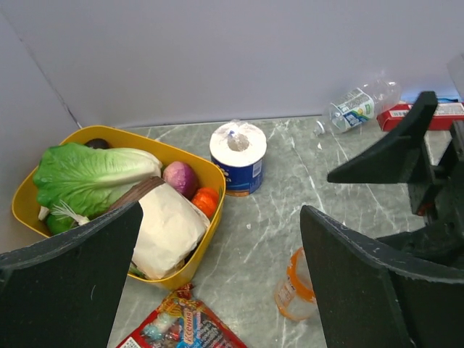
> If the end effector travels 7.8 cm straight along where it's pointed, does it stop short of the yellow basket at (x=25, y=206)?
yes
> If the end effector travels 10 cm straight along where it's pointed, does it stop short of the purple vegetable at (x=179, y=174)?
yes
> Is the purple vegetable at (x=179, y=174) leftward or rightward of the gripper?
left
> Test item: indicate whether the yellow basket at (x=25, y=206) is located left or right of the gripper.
left
